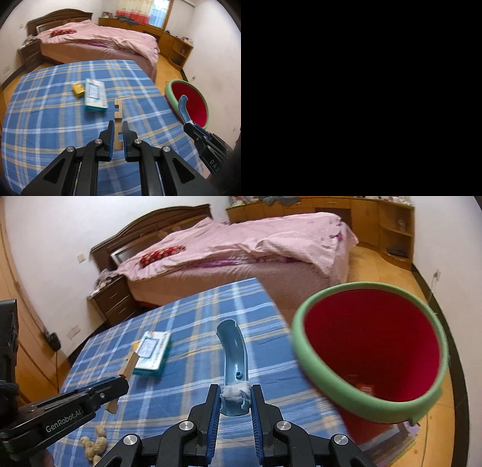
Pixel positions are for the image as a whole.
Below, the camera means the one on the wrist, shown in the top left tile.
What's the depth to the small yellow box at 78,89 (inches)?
8.7
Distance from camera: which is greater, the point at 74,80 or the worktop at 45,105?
point at 74,80
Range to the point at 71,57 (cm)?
95.0
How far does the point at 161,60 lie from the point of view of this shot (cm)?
222.9
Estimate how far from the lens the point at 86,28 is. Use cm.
145.9
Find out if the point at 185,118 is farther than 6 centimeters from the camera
yes
